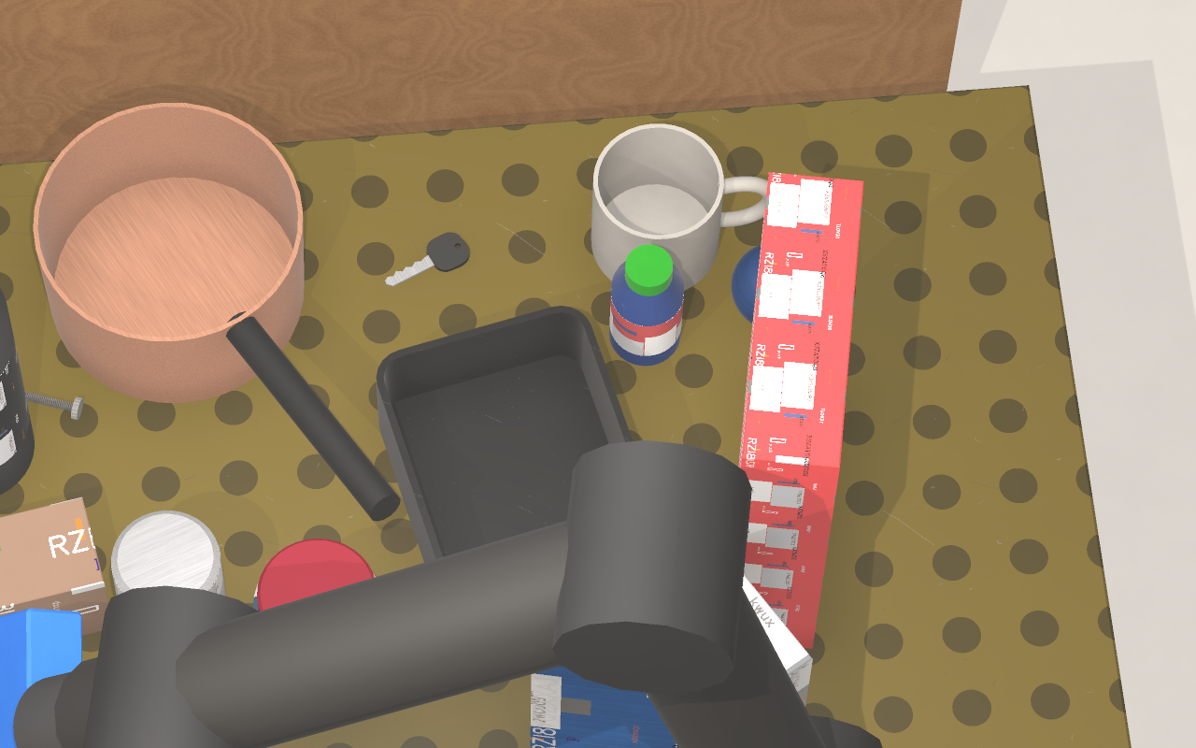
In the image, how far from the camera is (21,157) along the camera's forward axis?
3.664 metres

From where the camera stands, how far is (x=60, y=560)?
9.800 feet

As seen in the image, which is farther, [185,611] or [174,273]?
[174,273]

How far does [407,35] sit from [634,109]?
0.724 feet

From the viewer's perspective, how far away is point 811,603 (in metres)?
2.986

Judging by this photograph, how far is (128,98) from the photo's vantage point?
3599mm

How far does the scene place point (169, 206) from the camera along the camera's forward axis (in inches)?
124.93

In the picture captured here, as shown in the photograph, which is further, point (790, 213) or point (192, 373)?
point (192, 373)

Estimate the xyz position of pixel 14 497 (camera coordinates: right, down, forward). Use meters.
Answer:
(-0.370, 0.079, 3.085)

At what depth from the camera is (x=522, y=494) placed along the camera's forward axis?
3.090 m

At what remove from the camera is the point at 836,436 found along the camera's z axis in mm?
2812

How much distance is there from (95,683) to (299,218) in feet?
1.531

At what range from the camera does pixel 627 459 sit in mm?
2519

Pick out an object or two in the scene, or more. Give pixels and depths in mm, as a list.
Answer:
- box [798, 388]: 2824 mm
- bolt [58, 403]: 3105 mm

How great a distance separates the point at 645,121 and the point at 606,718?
47.1 cm

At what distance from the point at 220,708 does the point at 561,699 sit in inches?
12.56

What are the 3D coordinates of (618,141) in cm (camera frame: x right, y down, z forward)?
(1.3, -14.9, 311.3)

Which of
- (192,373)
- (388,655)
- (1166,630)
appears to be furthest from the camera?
(1166,630)
